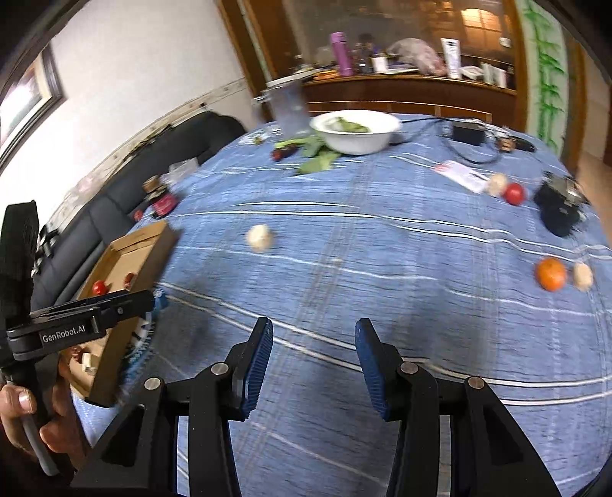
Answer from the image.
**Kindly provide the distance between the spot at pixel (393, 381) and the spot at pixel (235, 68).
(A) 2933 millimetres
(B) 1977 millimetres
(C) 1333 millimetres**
(B)

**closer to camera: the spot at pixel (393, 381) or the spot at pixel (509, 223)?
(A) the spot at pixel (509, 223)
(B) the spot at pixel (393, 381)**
(B)

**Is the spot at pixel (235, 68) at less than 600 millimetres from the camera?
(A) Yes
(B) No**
(B)

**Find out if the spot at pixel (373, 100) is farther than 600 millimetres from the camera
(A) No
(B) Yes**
(B)

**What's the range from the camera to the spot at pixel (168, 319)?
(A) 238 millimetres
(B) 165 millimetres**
(A)

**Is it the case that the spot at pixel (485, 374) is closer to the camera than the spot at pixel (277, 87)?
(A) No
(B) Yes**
(B)

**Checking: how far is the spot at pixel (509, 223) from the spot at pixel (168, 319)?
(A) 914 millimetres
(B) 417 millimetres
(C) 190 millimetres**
(B)

